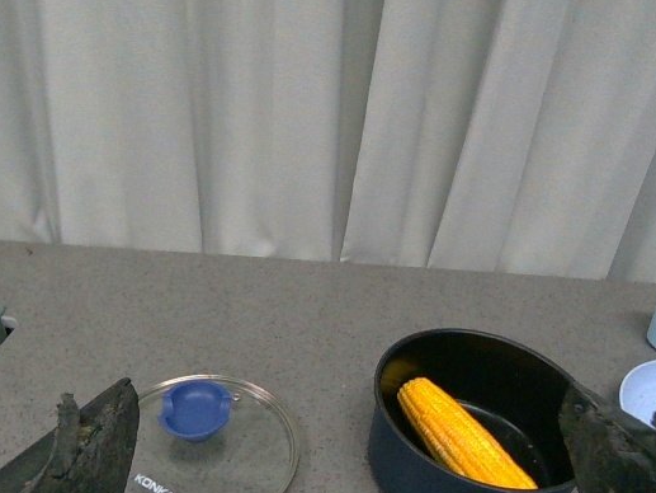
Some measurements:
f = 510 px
Prompt: In gripper-forward terms, how far away is the pot at pixel (511, 389) from the tips?
Options: 6 cm | 27 cm | 13 cm
Response: 27 cm

Prompt: Which way, and how far, should the hand shift sideways to be centered on the pot at pixel (511, 389)?
Options: right 18 cm | left 18 cm
Response: right 18 cm

